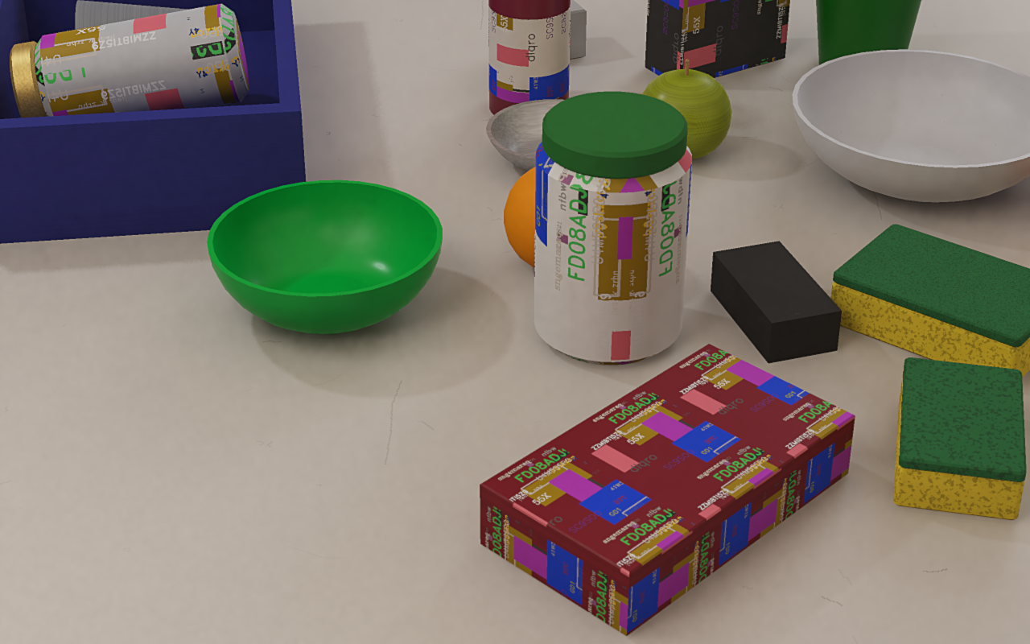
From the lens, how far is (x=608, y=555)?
79.4cm

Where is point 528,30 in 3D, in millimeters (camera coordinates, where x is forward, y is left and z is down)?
(1191, -9, -188)

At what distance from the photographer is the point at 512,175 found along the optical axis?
116.6 centimetres

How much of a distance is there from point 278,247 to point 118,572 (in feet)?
0.89

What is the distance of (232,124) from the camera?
107.1 centimetres

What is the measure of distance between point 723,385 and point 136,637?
30.4 cm

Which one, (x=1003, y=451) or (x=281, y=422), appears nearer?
(x=1003, y=451)

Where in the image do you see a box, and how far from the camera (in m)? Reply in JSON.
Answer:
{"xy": [665, 485], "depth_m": 0.835}

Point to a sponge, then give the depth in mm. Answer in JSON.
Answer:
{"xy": [960, 439], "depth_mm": 878}

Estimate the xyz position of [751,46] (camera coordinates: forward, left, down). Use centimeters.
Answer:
(129.3, -16.5, -19.3)

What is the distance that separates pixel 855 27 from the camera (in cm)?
125.7

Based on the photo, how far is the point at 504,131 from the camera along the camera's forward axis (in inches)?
46.76

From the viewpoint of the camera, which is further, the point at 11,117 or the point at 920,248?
the point at 11,117

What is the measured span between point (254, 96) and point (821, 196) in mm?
391

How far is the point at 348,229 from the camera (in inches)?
42.01

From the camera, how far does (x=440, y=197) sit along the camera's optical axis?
1.14 m

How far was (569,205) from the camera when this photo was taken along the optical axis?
93.4 centimetres

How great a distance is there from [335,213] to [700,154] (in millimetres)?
247

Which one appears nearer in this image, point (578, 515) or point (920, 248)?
point (578, 515)
